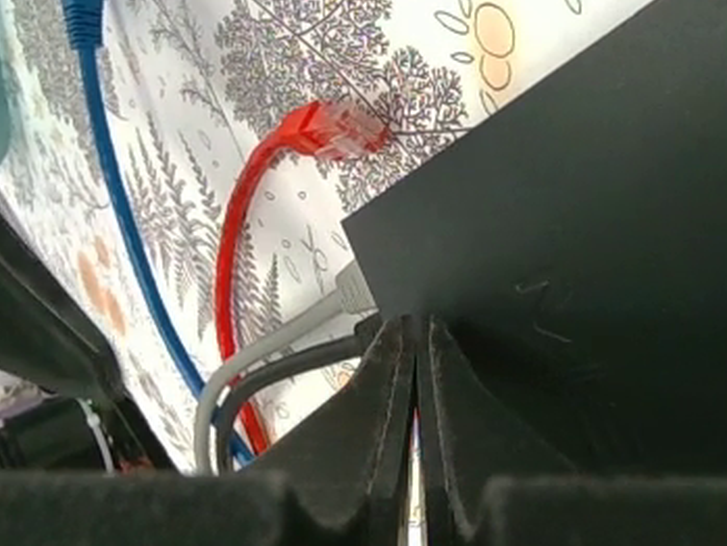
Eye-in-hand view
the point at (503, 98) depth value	15.3 centimetres
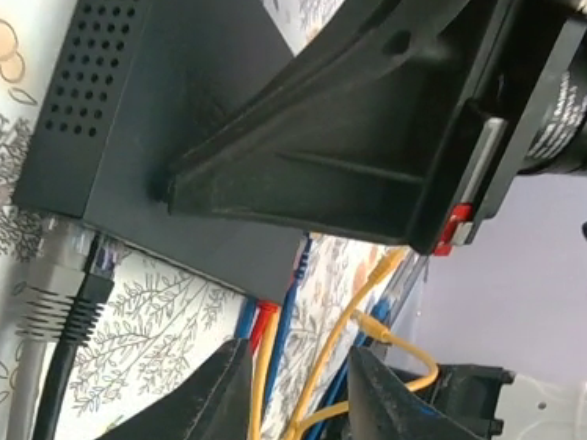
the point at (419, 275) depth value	79.7 centimetres
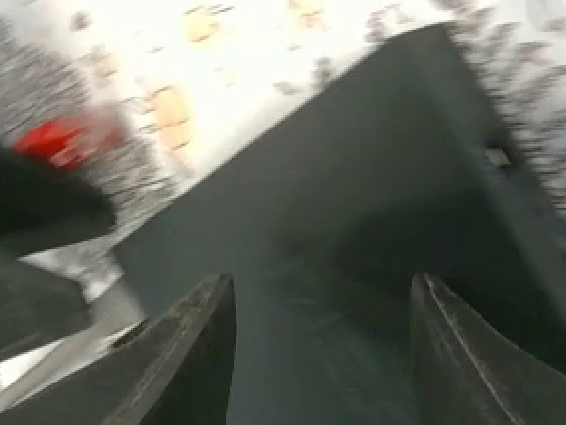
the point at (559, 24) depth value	14.5 centimetres
